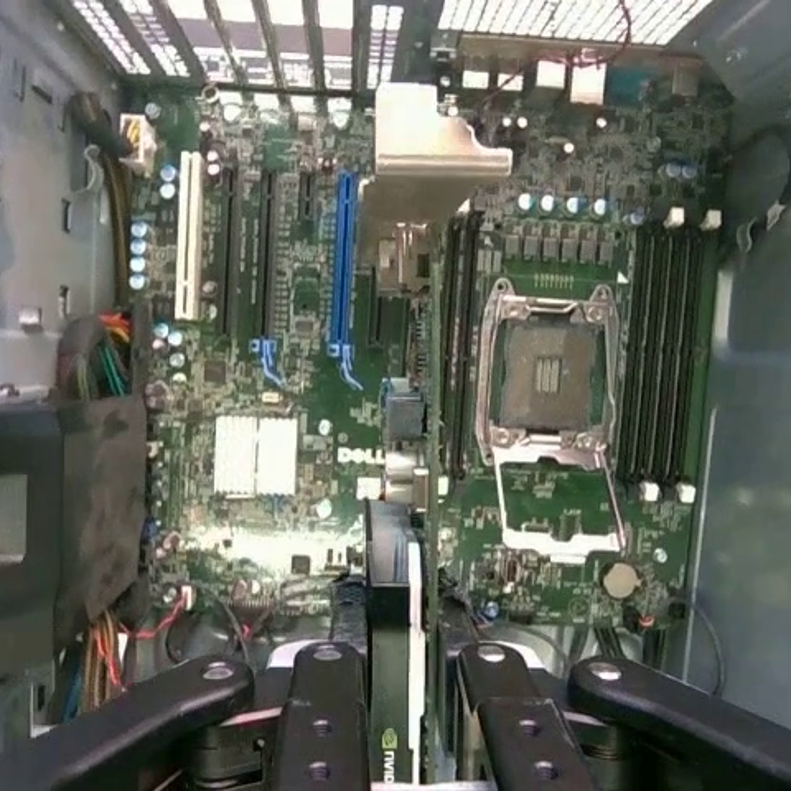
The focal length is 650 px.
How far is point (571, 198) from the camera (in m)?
0.343
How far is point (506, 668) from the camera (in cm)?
10.1
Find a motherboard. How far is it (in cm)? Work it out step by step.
Position in the image: (297, 379)
Endpoints: (151, 328), (708, 350)
Size in pixels = sqrt((708 - 151)^2 + (350 - 328)^2) = 557 px
Actual size: about 30.4 cm
Distance = focal length * actual size / size in pixels = 650 * 30.4 / 557 = 35.5 cm
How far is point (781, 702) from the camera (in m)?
0.283
